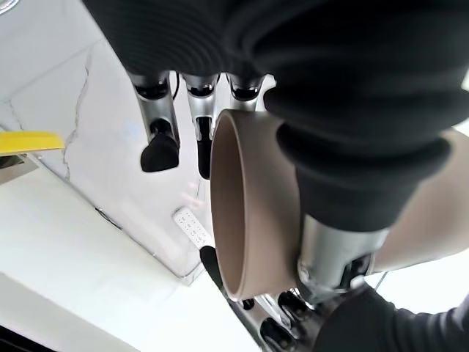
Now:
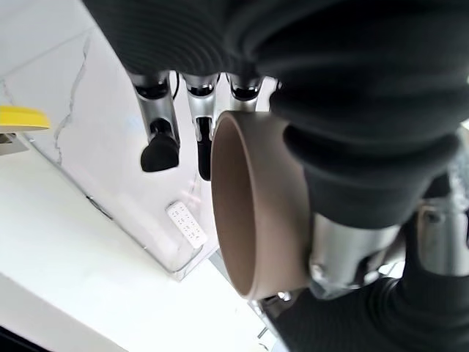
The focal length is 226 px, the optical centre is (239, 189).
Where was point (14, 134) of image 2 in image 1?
[25, 154]
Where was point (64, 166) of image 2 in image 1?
[72, 180]
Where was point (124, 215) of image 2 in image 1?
[132, 224]
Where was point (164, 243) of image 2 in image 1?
[172, 249]
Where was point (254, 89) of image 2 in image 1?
on the gripper
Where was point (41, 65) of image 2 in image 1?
[45, 84]
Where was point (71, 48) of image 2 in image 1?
[73, 65]
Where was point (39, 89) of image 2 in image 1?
[45, 107]
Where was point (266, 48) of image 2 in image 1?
on the gripper
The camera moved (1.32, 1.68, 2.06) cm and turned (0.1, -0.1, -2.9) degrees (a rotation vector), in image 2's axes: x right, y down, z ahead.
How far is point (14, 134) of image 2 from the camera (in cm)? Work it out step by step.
Same point in image 1: (25, 154)
Lens distortion: small
Corrected for the turn = (25, 154) rotated by (-0.1, 0.1, 2.9) degrees = (28, 144)
Shift in x = 28 - 14 = 14 px
Pixels from centre = 28 - 239 = -211 px
Depth = (focal length * move right - pixels from centre * move ahead) / shift = (226 * 1.32 - (-211) * 2.06) / 14 = (298.32 - (-434.66)) / 14 = 732.98 / 14 = 52.4 cm
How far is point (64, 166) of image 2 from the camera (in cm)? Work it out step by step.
Same point in image 1: (72, 180)
Lens distortion: small
Corrected for the turn = (72, 180) rotated by (-0.1, 0.1, 2.9) degrees = (73, 172)
Shift in x = 73 - 64 = 9 px, too small to triangulate
Estimated depth ≈ 66.5 cm
